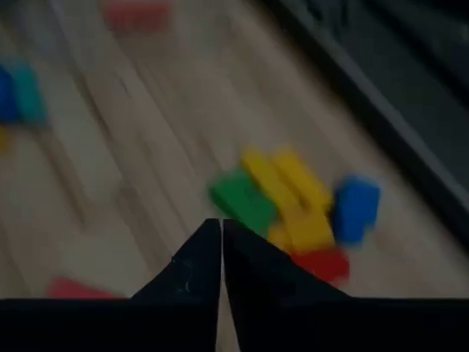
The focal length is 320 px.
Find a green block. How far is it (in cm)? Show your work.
Position in the image: (238, 198)
Edge pixels: (220, 178), (269, 226)
Span in pixels = √((269 - 220)² + (226 - 178)²) = 69 px
Actual span ≈ 6.3 cm
Distance = focal length · actual span / span in pixels = 320 · 6.3 / 69 = 29.2 cm
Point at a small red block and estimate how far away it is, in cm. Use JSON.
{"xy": [324, 263], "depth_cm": 28.0}
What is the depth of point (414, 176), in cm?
32.4
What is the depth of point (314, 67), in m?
0.373
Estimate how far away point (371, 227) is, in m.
0.318
